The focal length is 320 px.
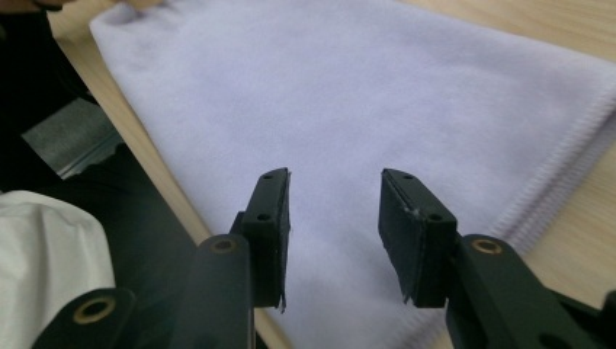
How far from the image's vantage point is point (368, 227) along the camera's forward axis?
140 mm

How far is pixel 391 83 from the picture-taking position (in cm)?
19.9

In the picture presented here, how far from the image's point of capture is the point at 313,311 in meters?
0.115

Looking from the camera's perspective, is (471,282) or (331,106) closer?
(471,282)

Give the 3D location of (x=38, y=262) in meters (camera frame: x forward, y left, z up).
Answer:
(0.237, 0.203, -0.067)

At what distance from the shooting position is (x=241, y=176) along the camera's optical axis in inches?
7.24

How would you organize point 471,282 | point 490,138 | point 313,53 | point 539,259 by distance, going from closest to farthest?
point 471,282 → point 539,259 → point 490,138 → point 313,53

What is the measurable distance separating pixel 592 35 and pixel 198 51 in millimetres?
280

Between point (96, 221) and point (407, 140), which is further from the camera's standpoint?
point (96, 221)

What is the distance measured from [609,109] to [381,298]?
15.1 centimetres

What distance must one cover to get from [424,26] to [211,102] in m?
0.159

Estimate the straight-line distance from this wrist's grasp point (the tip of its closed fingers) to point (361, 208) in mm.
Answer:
43

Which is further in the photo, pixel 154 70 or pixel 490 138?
pixel 154 70

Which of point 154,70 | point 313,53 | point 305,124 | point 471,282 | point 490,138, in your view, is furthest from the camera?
point 154,70

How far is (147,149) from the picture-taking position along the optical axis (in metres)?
0.232

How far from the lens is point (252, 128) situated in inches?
7.97

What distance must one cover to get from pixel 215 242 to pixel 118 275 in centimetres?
23.8

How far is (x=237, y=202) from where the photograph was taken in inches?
6.91

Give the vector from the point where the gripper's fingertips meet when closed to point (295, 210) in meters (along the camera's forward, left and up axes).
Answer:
(0.051, 0.015, -0.012)

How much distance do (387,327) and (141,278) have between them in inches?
8.74

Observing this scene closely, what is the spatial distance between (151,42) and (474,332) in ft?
1.101

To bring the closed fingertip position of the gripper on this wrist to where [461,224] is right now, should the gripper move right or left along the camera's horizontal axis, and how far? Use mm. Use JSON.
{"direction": "right", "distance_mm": 57}

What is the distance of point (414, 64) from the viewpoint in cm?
20.6

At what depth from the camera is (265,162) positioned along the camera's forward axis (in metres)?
0.185

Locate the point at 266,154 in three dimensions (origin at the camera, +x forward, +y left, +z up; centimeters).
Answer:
(18.8, 2.4, 1.1)

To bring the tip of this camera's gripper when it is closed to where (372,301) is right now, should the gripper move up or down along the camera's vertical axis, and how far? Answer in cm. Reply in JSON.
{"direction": "down", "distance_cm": 3.7}

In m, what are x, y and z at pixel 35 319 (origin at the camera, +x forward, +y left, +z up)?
(0.217, 0.188, -0.100)
